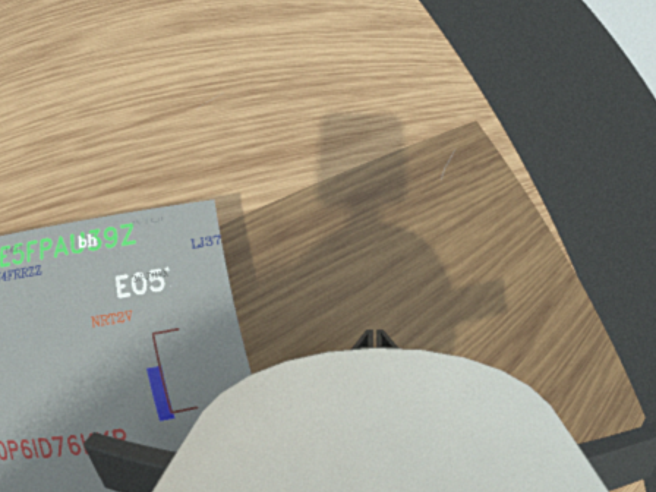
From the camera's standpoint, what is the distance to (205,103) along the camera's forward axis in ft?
0.579

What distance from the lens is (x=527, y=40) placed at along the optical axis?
6.738ft

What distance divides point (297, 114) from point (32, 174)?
5.45 inches

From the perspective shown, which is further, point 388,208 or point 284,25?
point 284,25

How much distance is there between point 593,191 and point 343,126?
2.080 metres

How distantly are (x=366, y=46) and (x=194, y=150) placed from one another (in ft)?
0.438

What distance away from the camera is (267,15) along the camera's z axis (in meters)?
0.209

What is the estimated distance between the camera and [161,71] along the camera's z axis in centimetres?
17.6

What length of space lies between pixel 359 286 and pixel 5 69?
9.35 inches

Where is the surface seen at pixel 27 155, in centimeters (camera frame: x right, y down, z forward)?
(-14.8, -4.1, 14.1)

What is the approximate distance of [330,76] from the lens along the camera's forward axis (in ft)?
0.668

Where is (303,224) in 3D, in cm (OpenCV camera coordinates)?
(-1.1, -0.9, 16.9)

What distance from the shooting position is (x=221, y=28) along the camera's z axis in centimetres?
19.6

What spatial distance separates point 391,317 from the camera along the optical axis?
0.165 meters

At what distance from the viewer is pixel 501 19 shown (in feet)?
6.706

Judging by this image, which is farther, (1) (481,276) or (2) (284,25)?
(2) (284,25)
